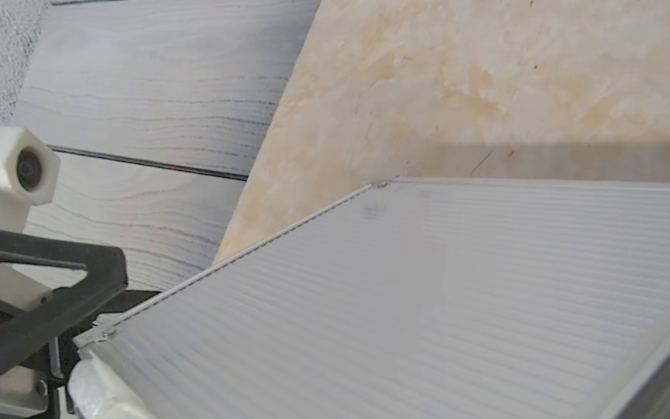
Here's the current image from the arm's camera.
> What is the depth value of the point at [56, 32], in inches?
21.8 inches.
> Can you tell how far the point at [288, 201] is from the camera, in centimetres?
49.8 centimetres.
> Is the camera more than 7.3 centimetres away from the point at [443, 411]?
Yes.
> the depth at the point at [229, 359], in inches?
6.2 inches.
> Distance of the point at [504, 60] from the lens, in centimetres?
36.8 centimetres.
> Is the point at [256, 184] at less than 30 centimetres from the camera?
No.
